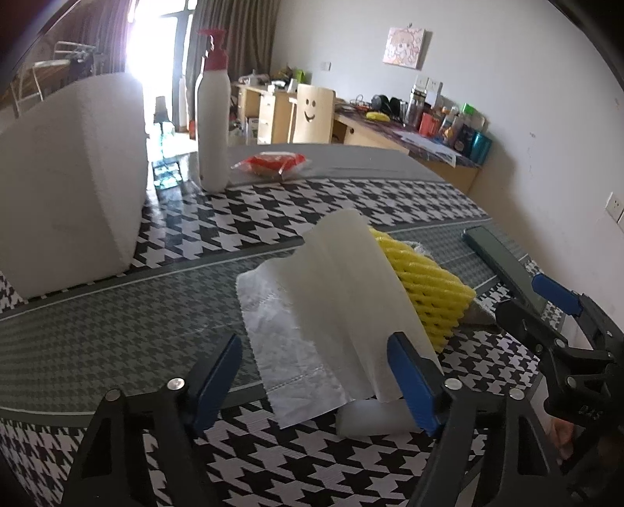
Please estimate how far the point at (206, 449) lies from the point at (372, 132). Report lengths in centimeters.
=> Around 87.1 cm.
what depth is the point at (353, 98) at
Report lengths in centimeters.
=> Around 143.5 cm.
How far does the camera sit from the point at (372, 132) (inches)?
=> Around 27.6 in.
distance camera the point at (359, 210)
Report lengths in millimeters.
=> Around 278 mm.
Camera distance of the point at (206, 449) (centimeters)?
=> Around 9.3 cm.
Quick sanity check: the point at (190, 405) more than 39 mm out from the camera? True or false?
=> True.
